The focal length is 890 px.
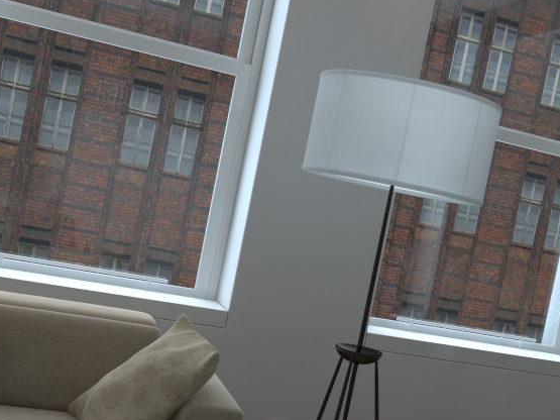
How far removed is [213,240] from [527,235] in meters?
1.76

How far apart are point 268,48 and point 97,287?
54.6 inches

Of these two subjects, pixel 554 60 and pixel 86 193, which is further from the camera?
pixel 554 60

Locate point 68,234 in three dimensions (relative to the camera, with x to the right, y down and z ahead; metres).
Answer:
(-0.98, 0.12, 4.31)

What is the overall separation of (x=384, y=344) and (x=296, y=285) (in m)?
0.55

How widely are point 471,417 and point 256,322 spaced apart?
1264 mm

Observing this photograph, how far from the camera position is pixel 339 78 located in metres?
3.18

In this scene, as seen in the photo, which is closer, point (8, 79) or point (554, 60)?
point (8, 79)

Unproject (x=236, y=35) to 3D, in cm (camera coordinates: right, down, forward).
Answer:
(-21, -85, 448)

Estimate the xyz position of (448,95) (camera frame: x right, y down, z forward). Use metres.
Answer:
(0.58, -0.39, 3.04)

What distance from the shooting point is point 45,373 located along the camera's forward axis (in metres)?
3.09

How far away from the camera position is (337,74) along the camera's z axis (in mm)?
3188

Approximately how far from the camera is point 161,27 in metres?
4.39

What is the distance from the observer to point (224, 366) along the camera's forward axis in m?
4.19

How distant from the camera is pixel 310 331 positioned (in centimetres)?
428

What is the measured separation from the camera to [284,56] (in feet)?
13.7

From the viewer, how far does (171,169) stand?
441 centimetres

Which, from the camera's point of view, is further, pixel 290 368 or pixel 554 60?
pixel 554 60

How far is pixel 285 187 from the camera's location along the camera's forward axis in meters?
4.20

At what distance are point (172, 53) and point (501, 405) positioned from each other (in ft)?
7.98

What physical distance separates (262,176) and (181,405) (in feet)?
5.45
